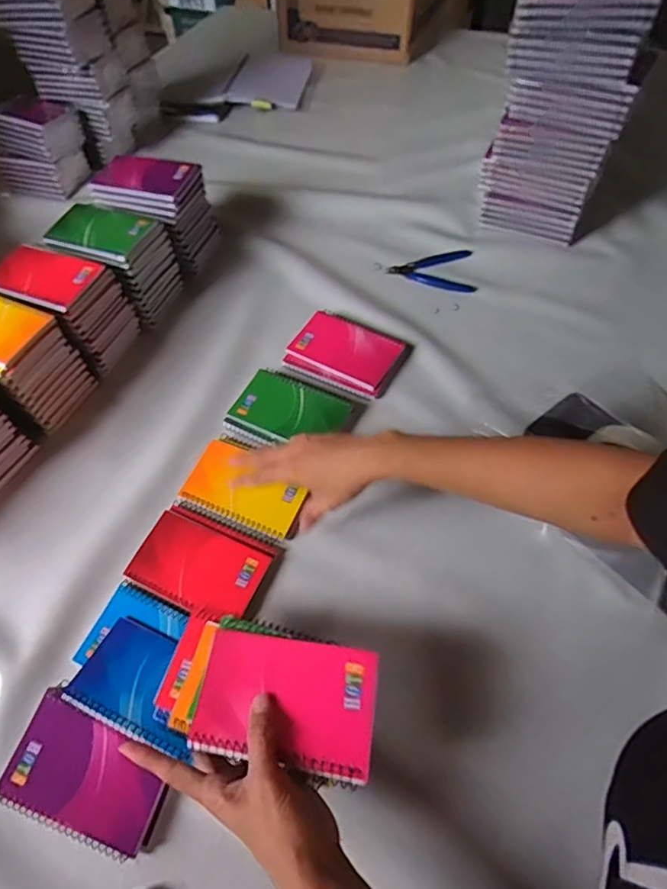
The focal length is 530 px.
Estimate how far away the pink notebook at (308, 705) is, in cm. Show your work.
Edge pixels: (200, 686), (373, 722)
Physical size ≈ 13.0 cm
Size in the image = √((373 − 200)² + (722 − 686)²) = 177 px
Distance = focal length × physical size / size in the image = 530 × 13.0 / 177 = 38.9 cm
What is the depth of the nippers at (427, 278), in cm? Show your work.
Edge pixels: (388, 267), (469, 257)
Physical size ≈ 12.1 cm
Size in the image = √((469 − 388)² + (267 − 257)²) = 82 px
Distance = focal length × physical size / size in the image = 530 × 12.1 / 82 = 78.2 cm
